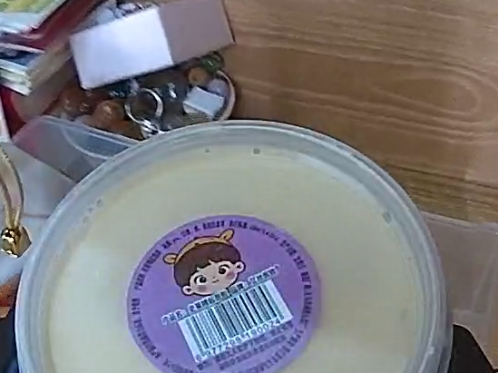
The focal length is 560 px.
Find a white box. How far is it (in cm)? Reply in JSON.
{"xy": [162, 35], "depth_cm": 29.7}
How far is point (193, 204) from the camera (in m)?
0.090
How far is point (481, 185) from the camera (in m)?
0.339
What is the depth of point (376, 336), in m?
0.071
